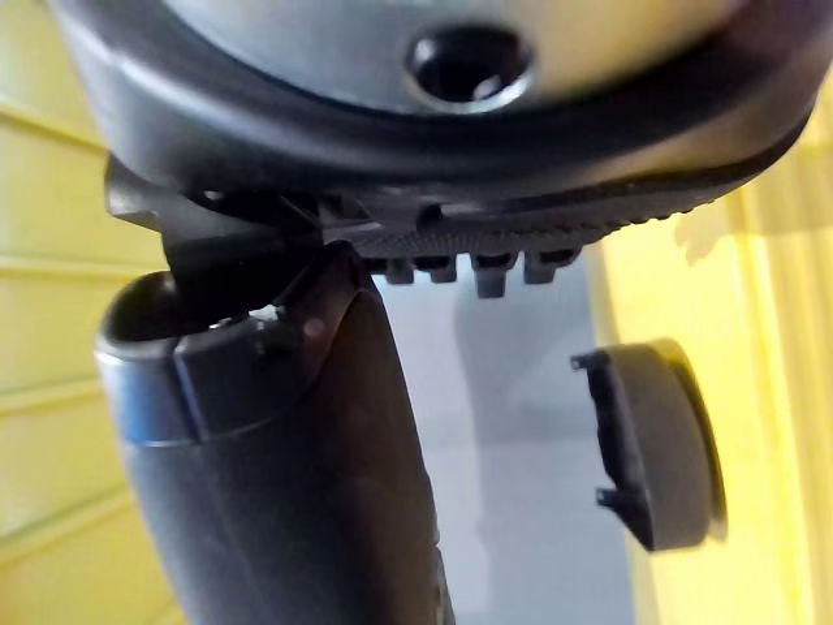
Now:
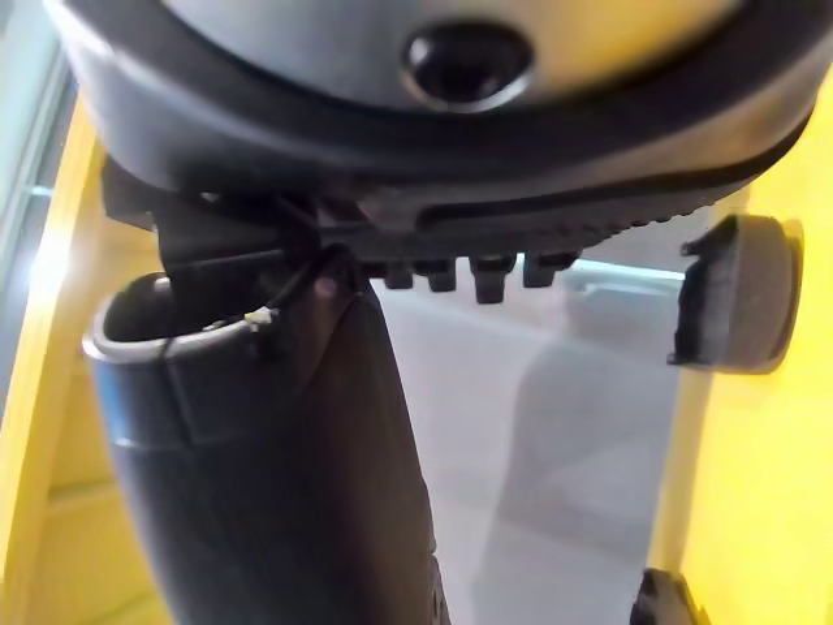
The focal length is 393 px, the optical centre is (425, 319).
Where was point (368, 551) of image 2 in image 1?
on the gripper
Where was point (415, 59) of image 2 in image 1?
moved
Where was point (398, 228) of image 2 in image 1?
on the gripper
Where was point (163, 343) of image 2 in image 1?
on the gripper
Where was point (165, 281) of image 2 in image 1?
on the gripper
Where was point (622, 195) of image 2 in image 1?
on the gripper
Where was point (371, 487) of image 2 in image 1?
on the gripper
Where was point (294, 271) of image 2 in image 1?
on the gripper
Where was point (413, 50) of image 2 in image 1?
moved
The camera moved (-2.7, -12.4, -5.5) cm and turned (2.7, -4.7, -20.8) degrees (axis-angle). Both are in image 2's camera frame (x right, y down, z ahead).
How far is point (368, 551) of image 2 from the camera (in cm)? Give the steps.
Same point in image 1: it moves with the camera, so can't triangulate
Depth by eye ≈ 6.3 cm
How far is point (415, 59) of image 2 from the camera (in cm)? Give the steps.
Same point in image 1: it moved, so can't triangulate
Depth by eye ≈ 4.4 cm
